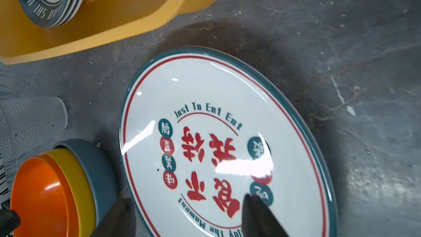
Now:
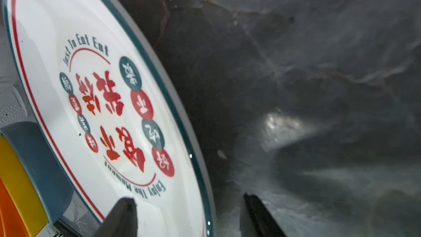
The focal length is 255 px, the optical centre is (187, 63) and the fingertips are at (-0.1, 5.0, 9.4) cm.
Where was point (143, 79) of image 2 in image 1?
[275, 157]
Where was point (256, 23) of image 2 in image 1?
[383, 158]
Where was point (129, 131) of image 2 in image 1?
[231, 184]
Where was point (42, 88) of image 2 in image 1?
[137, 125]
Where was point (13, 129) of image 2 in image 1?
[77, 145]
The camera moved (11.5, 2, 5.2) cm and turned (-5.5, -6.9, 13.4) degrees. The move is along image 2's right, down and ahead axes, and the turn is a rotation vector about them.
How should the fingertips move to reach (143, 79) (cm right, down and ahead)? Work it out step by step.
Same point in image 1: (275, 157)
Lens distortion: small
With the camera's turn undone = (275, 157) rotated by (5.5, 6.9, -13.4) degrees = (325, 108)
Disparity in x = 325 - 143 = 182 px
Pixels from centre = 325 - 187 = 138 px
Depth = (focal length · move right - pixels from centre · move ahead) / disparity = (255 · 11.5 - 138 · 5.2) / 182 = (2932.5 - 717.6) / 182 = 2214.9 / 182 = 12.2 cm
Right of the camera = (x - centre x) · depth / focal length = (143 - 187) · 12.2 / 255 = -2.1 cm
Down from the camera = (y - centre y) · depth / focal length = (79 - 63) · 12.2 / 255 = 0.8 cm
Offset = (right, down, depth) - fingertips = (-2.1, 0.8, 12.2) - (-0.1, 5.0, 9.4) = (-2.0, -4.2, 2.8) cm
Between the fingers? no
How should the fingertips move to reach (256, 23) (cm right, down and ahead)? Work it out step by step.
Same point in image 1: (383, 158)
Lens distortion: small
With the camera's turn undone = (383, 158) rotated by (5.5, 6.9, -13.4) degrees = (447, 85)
Disparity in x = 447 - 256 = 191 px
Pixels from centre = 447 - 187 = 260 px
Depth = (focal length · move right - pixels from centre · move ahead) / disparity = (255 · 11.5 - 260 · 5.2) / 191 = (2932.5 - 1352) / 191 = 1580.5 / 191 = 8.3 cm
Right of the camera = (x - centre x) · depth / focal length = (256 - 187) · 8.3 / 255 = 2.2 cm
Down from the camera = (y - centre y) · depth / focal length = (23 - 63) · 8.3 / 255 = -1.3 cm
Offset = (right, down, depth) - fingertips = (2.2, -1.3, 8.3) - (-0.1, 5.0, 9.4) = (2.3, -6.3, -1.1) cm
Between the fingers? no
